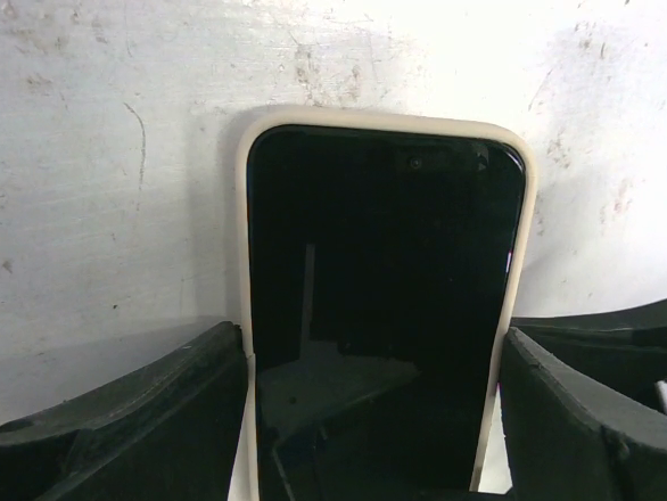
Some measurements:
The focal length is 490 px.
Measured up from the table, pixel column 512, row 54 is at 0 millimetres.
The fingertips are 31 millimetres off the table.
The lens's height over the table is 124 millimetres.
